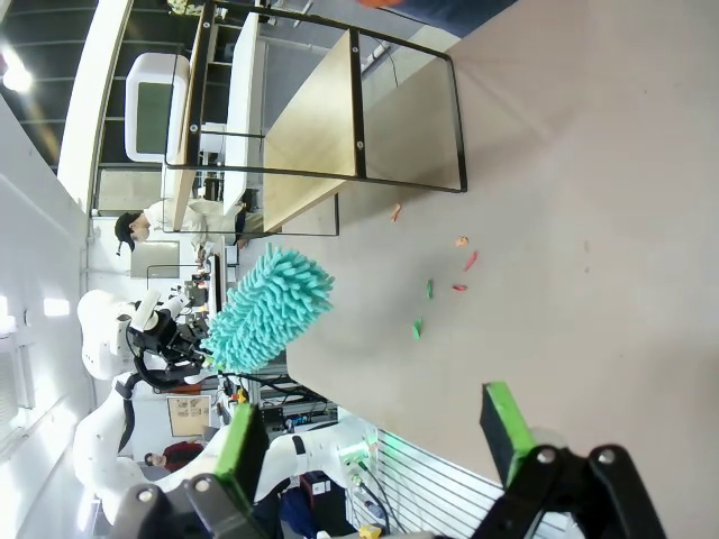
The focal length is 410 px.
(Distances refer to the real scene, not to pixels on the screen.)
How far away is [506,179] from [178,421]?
10.688ft

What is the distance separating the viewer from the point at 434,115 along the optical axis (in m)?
0.55

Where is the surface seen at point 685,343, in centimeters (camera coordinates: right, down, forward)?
(27.2, 5.5, 25.6)

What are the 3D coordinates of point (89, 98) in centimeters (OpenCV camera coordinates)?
(-387.7, -257.1, 446.4)

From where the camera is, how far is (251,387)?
2260 mm

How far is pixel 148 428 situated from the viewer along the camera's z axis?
5050mm

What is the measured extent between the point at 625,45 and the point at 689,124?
104mm

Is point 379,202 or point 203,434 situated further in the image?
point 203,434

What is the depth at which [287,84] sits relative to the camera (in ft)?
8.64

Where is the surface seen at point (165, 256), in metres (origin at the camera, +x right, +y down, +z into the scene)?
(-2.837, -0.305, 5.444)

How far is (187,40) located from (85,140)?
7.309ft

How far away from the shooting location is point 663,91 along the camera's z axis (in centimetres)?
25.6

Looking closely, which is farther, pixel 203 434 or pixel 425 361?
pixel 203 434

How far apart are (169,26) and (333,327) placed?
6500mm

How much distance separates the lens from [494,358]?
0.47 metres

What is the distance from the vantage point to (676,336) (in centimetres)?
26.4

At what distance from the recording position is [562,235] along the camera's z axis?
0.38 m

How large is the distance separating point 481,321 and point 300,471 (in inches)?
27.73

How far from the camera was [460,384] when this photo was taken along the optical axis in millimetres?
520

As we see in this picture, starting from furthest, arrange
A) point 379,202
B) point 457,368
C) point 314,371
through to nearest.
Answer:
point 314,371, point 379,202, point 457,368

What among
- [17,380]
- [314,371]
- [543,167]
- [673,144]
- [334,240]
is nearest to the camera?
[673,144]

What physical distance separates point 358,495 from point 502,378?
31.82 inches

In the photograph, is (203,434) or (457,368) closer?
(457,368)
